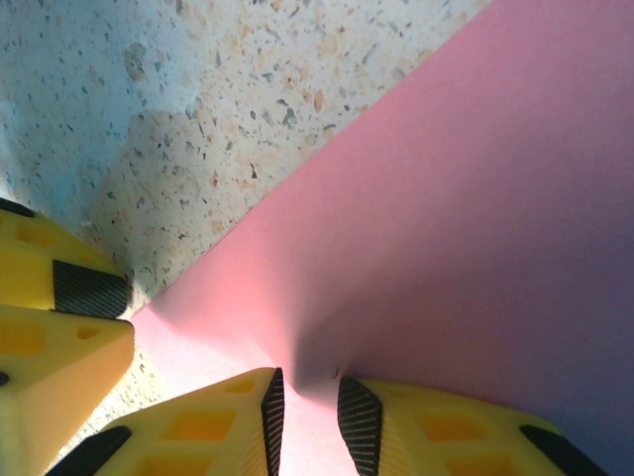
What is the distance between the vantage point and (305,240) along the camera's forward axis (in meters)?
0.084

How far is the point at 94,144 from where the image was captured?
0.112 metres

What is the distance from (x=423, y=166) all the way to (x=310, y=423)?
0.235ft

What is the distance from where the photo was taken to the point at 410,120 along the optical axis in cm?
6.5

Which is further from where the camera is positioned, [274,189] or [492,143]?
[274,189]

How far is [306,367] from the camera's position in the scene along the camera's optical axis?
95 mm

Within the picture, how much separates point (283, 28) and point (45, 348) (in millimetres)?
83

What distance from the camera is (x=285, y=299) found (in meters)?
0.092

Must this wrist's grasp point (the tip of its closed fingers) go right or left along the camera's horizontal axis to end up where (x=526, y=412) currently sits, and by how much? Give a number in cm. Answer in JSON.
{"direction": "right", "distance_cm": 3.7}

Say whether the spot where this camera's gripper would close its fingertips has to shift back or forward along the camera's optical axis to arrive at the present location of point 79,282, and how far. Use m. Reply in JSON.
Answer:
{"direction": "forward", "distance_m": 0.022}

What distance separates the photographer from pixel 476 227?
6.5 cm

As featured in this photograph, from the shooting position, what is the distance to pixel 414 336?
0.077 m

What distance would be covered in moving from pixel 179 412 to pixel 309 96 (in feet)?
0.204

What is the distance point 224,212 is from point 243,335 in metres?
0.034

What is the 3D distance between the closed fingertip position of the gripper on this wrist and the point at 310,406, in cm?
0.9

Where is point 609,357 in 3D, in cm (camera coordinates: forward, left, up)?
(6.1, -4.6, -1.8)

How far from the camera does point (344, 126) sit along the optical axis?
2.82 inches

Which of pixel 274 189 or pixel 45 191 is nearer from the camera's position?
pixel 274 189

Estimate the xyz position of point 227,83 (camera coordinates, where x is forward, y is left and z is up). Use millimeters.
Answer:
(82, 19, 34)

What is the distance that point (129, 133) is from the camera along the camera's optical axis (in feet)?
0.337

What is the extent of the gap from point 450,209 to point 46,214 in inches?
5.57

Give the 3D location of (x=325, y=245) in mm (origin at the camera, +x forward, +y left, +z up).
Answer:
(82, -1, -1)

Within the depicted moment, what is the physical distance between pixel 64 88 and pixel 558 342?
0.138m

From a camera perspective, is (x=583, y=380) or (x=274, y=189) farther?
(x=274, y=189)

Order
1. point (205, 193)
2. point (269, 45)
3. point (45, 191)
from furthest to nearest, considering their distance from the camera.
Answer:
point (45, 191)
point (205, 193)
point (269, 45)

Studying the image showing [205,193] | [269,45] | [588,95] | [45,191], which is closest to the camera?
[588,95]

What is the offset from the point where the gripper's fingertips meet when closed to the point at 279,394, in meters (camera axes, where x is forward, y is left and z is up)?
(-0.005, 0.010, 0.000)
